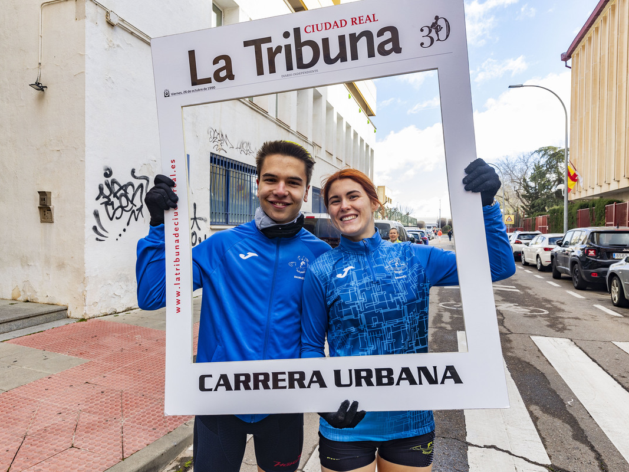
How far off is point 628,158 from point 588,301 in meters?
16.8

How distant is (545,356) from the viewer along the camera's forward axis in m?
5.21

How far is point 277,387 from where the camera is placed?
4.78ft

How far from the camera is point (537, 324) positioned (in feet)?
22.9

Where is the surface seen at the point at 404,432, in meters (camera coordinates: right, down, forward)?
(0.35, 0.77, 1.58)

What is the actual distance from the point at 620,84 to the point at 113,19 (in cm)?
2594

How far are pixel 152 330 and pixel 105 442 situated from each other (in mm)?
3176

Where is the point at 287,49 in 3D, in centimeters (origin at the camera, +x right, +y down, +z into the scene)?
(-10, -68, 148)

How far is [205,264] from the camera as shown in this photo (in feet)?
5.53

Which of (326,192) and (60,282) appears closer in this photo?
(326,192)

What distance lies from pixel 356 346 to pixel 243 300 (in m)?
0.48

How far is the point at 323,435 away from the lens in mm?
1618

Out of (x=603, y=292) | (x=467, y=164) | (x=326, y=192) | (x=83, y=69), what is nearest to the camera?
(x=467, y=164)

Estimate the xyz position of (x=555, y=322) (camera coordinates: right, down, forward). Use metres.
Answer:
(4.31, 1.54, 7.19)

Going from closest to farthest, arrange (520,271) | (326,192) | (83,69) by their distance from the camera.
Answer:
(326,192) → (83,69) → (520,271)

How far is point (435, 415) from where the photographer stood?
11.9 ft

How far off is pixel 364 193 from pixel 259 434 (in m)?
1.11

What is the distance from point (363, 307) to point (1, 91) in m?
8.16

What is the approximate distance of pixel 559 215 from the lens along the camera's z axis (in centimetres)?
3151

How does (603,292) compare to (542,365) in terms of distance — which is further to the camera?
(603,292)

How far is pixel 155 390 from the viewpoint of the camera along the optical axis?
3.97 metres

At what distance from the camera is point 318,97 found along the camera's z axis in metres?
1.67

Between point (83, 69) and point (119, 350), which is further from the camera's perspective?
point (83, 69)
